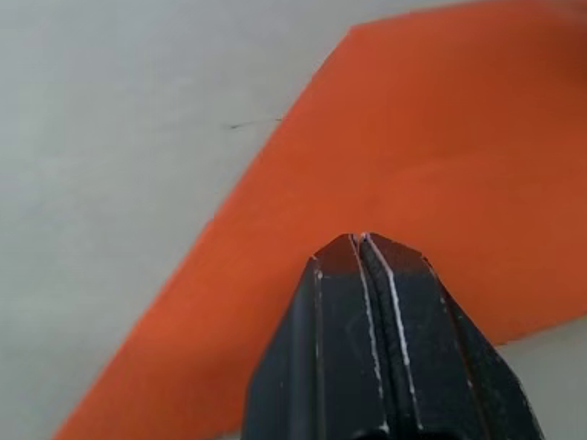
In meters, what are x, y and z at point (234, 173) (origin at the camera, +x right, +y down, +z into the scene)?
(-0.011, -0.009, 0.118)

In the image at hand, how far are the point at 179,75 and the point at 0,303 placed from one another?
62 millimetres

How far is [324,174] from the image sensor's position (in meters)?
0.113

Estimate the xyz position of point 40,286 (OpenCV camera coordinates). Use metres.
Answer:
(-0.045, 0.012, 0.107)

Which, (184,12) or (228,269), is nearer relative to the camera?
(228,269)

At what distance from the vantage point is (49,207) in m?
0.118

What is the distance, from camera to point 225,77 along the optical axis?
0.442 feet

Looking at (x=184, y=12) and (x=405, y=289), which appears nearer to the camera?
(x=405, y=289)

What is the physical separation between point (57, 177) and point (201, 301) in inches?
1.77

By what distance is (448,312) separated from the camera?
0.227ft

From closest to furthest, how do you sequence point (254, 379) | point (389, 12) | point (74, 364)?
point (254, 379), point (74, 364), point (389, 12)

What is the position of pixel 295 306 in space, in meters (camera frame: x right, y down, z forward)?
(0.000, 0.011, 0.074)

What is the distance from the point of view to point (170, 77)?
137mm

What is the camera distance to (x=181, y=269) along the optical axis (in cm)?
10.6

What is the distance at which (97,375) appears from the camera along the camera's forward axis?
96mm

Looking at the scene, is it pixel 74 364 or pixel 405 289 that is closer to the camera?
pixel 405 289

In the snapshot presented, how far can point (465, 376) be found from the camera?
6.2cm

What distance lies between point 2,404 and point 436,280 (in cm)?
7.0

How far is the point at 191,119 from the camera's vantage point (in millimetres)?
128

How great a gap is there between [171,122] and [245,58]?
24 millimetres

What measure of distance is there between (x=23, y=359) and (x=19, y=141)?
5.2 cm

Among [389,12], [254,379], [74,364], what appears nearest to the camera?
[254,379]
